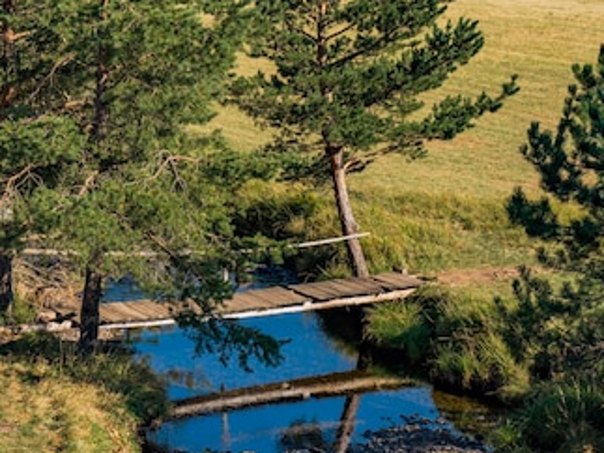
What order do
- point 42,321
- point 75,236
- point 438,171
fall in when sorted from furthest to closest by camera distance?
point 438,171, point 42,321, point 75,236

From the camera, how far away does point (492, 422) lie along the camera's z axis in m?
28.5

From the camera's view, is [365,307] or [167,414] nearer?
[167,414]

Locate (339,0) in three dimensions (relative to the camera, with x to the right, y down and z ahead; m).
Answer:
(0.95, -5.76, 34.49)

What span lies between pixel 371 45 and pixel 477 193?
950cm

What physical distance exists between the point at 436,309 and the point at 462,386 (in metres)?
3.20

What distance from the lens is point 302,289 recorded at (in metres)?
34.3

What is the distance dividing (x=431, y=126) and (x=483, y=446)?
10157mm

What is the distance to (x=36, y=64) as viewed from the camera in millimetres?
25940

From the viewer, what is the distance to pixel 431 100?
56.9m

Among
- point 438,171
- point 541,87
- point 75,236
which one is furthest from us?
point 541,87

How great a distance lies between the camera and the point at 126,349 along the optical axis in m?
31.0

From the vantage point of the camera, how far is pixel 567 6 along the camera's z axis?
69.6 meters

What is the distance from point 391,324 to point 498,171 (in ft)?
46.4

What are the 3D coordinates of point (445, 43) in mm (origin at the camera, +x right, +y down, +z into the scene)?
(3626, -4598, 34150)

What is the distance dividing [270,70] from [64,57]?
31.6 m

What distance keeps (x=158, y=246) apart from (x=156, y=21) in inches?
176

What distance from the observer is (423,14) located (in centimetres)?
3440

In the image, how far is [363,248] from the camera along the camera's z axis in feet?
124

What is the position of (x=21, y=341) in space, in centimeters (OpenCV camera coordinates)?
(-607, 248, 2848)

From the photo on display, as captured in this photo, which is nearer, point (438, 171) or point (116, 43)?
point (116, 43)

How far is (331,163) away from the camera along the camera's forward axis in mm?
36212

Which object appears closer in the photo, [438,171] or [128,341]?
[128,341]
